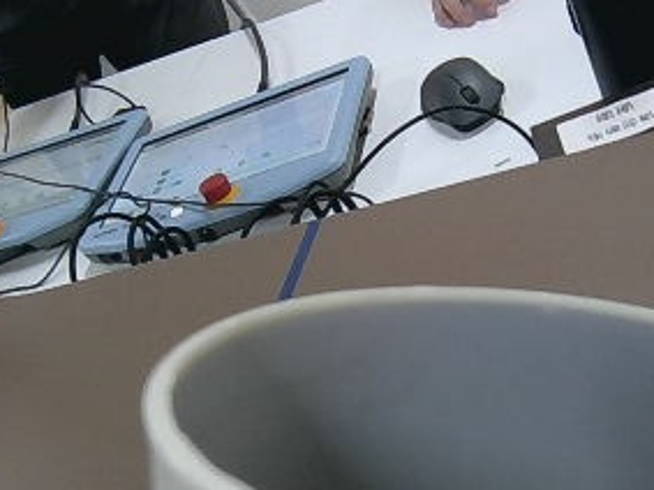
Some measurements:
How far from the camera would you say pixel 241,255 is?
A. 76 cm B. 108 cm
A

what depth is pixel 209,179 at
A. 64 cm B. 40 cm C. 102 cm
C

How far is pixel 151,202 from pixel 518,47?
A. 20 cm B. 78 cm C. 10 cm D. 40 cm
D

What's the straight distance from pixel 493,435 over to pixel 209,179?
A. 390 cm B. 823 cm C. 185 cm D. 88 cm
D

